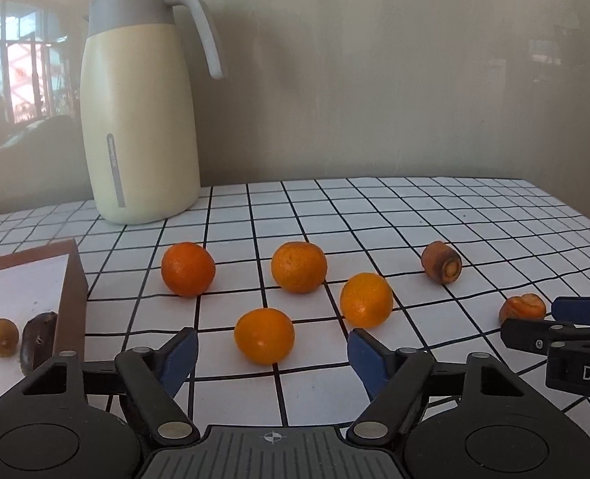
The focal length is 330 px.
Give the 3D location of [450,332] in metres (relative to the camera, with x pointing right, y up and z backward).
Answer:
(0.106, -0.062, -0.204)

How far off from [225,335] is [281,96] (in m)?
0.36

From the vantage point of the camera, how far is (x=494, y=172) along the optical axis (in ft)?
1.82

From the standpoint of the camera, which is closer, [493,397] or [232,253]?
[493,397]

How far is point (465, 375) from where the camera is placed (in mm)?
79

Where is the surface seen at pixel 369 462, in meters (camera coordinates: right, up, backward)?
(0.014, -0.040, -0.050)

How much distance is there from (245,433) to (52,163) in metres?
0.54

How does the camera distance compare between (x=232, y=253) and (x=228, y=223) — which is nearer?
(x=232, y=253)

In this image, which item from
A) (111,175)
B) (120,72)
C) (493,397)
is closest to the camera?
(493,397)

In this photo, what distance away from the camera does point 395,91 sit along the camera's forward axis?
465mm

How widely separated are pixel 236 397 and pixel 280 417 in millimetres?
26

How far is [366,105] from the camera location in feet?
1.54

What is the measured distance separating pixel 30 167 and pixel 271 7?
17.57 inches

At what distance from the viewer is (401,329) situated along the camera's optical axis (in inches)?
8.19

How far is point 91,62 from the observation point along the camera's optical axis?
265 mm

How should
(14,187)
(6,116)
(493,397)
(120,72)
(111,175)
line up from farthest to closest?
(14,187), (6,116), (111,175), (120,72), (493,397)

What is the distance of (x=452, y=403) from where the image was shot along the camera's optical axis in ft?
0.48

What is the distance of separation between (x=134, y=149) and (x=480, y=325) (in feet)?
1.13

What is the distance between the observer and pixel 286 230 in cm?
33.3

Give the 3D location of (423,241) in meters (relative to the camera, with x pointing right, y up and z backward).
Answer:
(0.129, -0.001, -0.316)

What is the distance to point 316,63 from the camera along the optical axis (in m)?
0.43

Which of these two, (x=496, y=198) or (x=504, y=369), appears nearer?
(x=504, y=369)

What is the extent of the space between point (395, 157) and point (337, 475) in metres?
0.52
